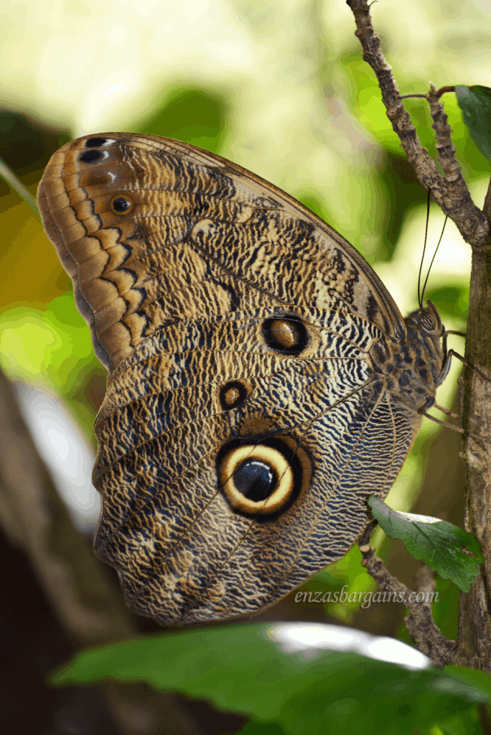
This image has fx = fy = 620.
distance the tree branch seen at x=416, y=609 to the green leaf seen at x=433, y=542 - 0.7 inches
farther object (the tree branch seen at x=416, y=609 | the spot at x=249, y=473) - The spot at x=249, y=473
measured depth of the green leaf seen at x=433, y=542 - 4.1 inches
the spot at x=87, y=237 range from camera - 5.0 inches
est. distance the spot at x=87, y=237 to the spot at x=330, y=548 - 3.3 inches
range the spot at x=119, y=428 to the spot at x=249, y=473 - 1.2 inches
lens-to-spot at x=330, y=548 distance - 5.4 inches
the spot at x=119, y=428 distance from viewpoint - 5.5 inches
